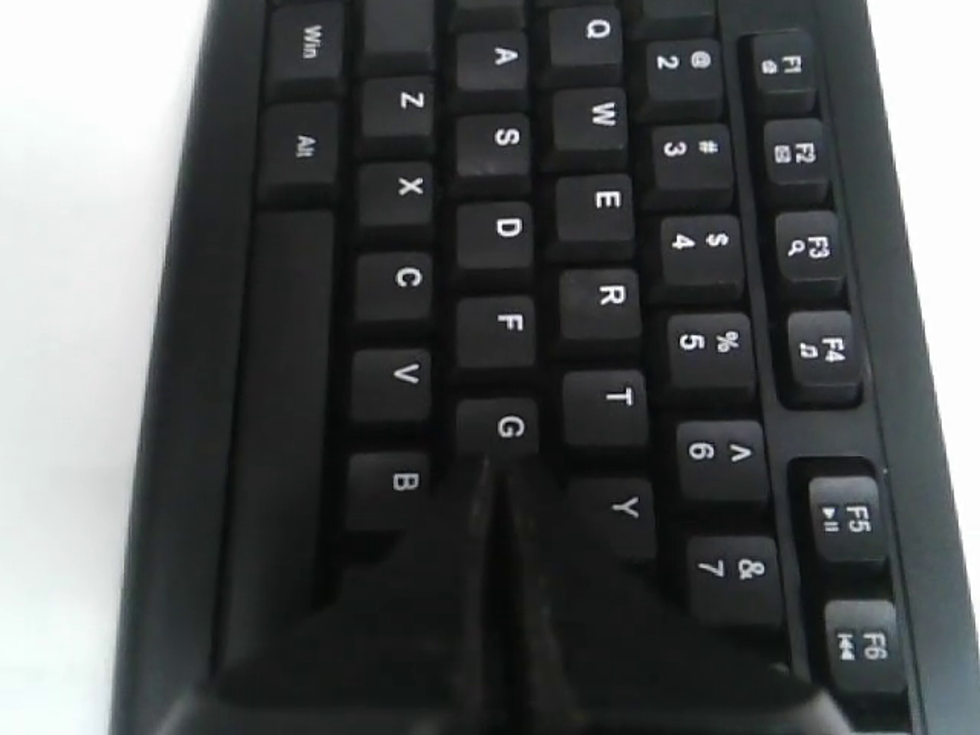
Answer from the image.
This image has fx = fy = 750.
[request] Measure the key @ (300, 133) to the keyboard @ (584, 236), straight line.
(a) 1.4 inches
(b) 2.4 inches
[reply] b
[request] How wide is the key @ (300, 133), so I know how far to open the claw?
[reply] 0.6 inches.
[request] what depth is the key @ (300, 133) at
(a) 6.0 inches
(b) 1.7 inches
(c) 4.0 inches
(d) 2.6 inches
[reply] a
